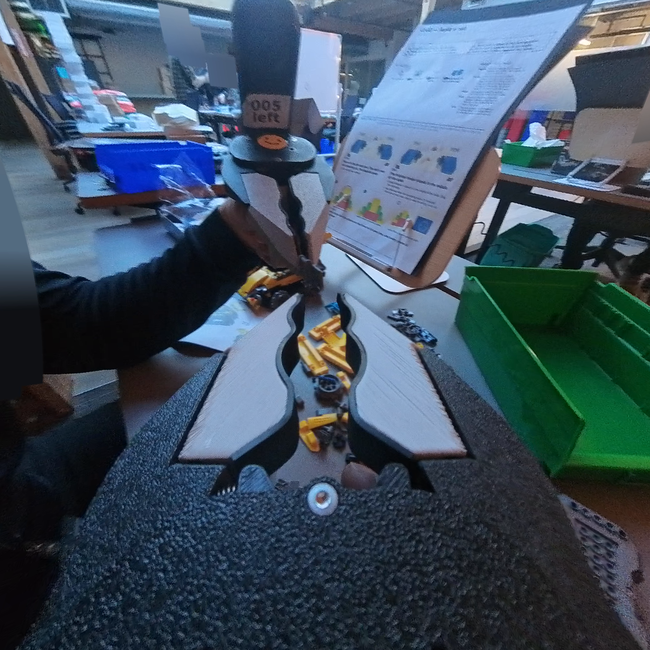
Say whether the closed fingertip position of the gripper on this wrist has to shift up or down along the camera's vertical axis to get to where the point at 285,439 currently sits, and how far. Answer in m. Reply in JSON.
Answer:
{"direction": "down", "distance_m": 0.044}

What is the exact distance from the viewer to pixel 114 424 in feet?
1.428

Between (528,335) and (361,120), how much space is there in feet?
1.705

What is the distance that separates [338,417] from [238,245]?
23.8 cm

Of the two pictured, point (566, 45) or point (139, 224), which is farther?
point (139, 224)

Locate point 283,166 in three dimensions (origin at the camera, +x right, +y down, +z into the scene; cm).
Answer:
(-3.4, -13.2, 22.7)

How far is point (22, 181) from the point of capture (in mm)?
3606

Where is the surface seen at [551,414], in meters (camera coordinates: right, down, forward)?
(0.219, 0.086, 0.263)

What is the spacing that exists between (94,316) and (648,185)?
2105mm

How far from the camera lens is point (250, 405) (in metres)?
0.075

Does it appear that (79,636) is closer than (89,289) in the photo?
Yes

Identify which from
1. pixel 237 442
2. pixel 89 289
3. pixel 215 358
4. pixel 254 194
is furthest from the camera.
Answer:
pixel 89 289

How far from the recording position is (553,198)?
1.413m

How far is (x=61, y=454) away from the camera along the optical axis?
0.371 metres

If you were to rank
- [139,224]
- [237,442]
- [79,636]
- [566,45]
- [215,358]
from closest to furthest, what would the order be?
[79,636] < [237,442] < [215,358] < [566,45] < [139,224]

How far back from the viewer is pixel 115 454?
409 millimetres

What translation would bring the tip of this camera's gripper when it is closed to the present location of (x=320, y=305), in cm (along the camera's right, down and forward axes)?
(-0.9, -2.3, 36.8)

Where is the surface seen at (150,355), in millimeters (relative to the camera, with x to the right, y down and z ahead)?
(-253, 44, 395)

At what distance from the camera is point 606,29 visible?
14.837ft

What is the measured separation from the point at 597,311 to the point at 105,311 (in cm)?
70.5

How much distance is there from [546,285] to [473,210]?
0.596ft

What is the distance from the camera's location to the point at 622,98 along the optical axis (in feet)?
3.560

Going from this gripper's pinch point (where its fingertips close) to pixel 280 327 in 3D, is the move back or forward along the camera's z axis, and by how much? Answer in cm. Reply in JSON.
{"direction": "back", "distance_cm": 4.4}

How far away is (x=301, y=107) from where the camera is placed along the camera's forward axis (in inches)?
22.98

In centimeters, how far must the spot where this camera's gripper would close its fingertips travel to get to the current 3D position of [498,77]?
52.2

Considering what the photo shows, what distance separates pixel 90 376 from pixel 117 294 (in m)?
1.220

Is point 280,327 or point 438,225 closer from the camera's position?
point 280,327
